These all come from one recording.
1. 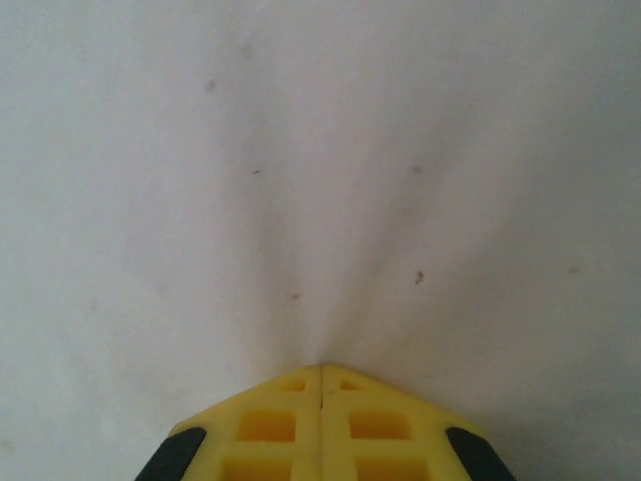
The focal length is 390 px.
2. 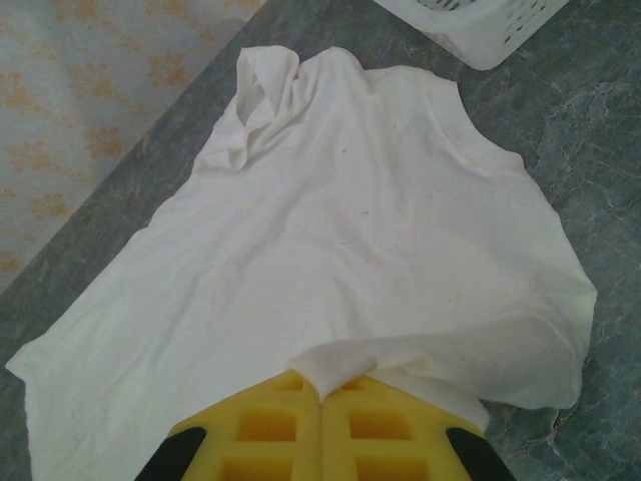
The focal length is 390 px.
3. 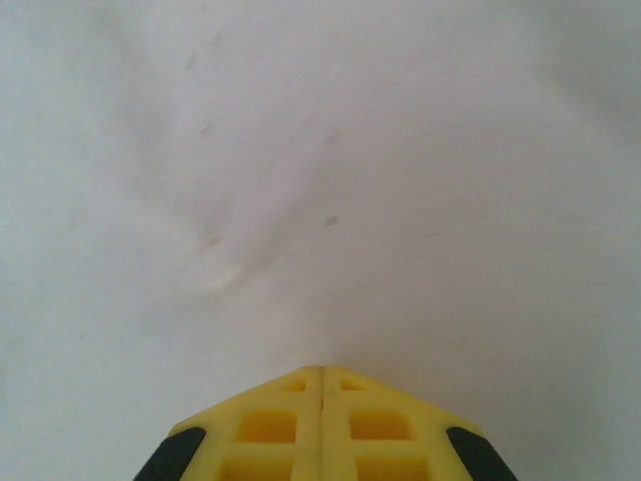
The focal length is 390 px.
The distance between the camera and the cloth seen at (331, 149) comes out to 4.2 inches.
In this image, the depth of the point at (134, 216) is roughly 4.7 inches.
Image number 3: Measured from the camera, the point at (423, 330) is 4.4 inches away.
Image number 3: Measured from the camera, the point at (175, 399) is 5.1 inches away.
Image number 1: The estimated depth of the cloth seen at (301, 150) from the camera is 3.3 inches.
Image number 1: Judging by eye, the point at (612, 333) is 2.8 inches from the camera.
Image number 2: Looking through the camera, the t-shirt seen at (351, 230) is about 13.7 inches away.
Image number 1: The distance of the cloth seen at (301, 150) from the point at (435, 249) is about 1.4 inches.
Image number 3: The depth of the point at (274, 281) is 4.6 inches.
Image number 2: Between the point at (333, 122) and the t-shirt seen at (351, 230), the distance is 4.7 inches.
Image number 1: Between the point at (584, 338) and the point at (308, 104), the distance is 2.8 inches.
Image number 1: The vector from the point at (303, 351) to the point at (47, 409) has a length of 4.2 inches.
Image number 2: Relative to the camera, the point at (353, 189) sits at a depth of 14.2 inches.
